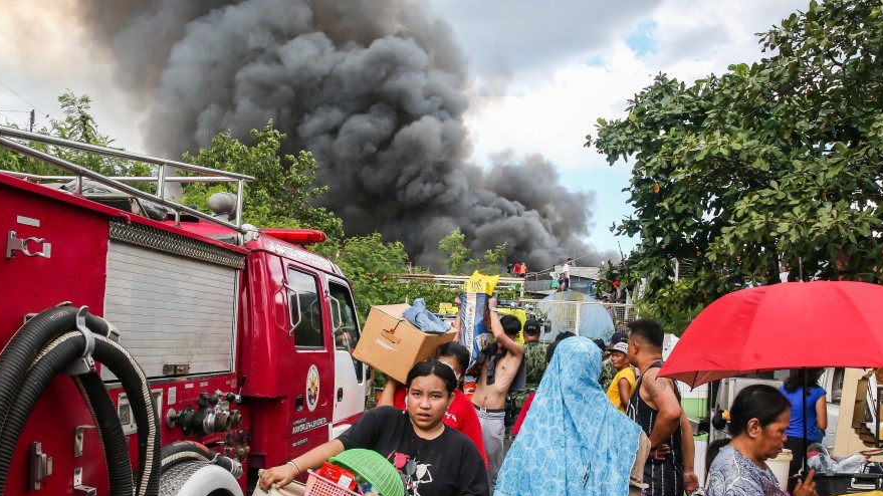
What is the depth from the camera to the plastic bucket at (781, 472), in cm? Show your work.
Edges: (783, 448), (783, 490)
Actual size across the line of sight ≈ 36.4 cm
Size in the image = 490 − 448 = 42 px
Focal length ≈ 730 px
Distance from the camera = focal length × actual size / size in the image = 730 × 36.4 / 42 = 632.7 cm
